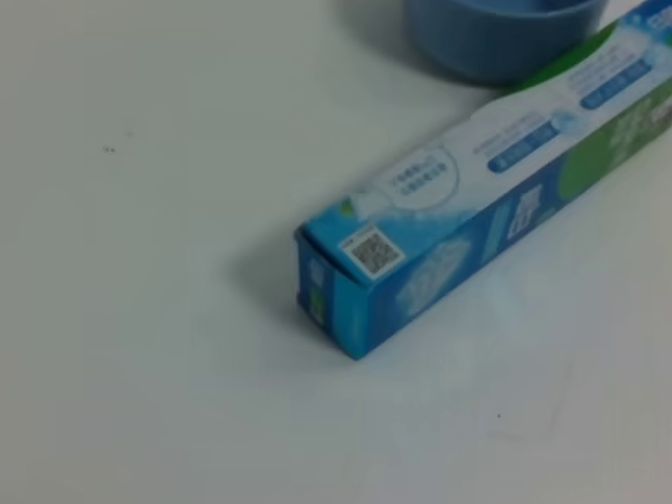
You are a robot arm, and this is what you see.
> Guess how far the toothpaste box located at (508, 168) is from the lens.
41.7 cm or so.
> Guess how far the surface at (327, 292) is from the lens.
40.1 cm or so.
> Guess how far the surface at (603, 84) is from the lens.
44.8 cm or so.
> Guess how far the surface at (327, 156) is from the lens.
49.0 cm or so.
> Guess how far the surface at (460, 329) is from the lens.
43.4 cm or so.
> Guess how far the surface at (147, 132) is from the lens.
49.2 cm or so.
